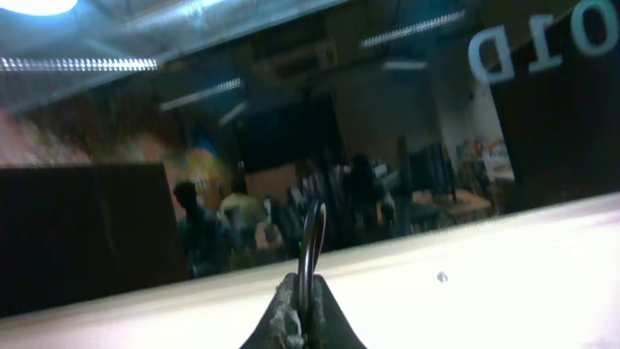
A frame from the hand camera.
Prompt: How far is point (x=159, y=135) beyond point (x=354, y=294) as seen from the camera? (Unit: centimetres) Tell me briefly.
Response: 10.9 cm.

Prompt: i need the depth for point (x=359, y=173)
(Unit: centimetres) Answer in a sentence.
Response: Point (x=359, y=173) sits about 56.6 cm away.

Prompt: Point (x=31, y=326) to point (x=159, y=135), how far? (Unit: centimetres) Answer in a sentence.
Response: That's roughly 46.4 cm.

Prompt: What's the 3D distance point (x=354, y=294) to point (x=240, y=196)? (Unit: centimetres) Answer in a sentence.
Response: My estimate is 27.3 cm.

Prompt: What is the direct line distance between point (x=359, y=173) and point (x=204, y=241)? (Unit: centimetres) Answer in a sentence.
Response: The distance is about 33.5 cm.

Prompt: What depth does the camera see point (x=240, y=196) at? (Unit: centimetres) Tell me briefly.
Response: Roughly 60.9 cm.

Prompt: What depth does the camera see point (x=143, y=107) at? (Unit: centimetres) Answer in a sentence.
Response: I'd estimate 63.0 cm.

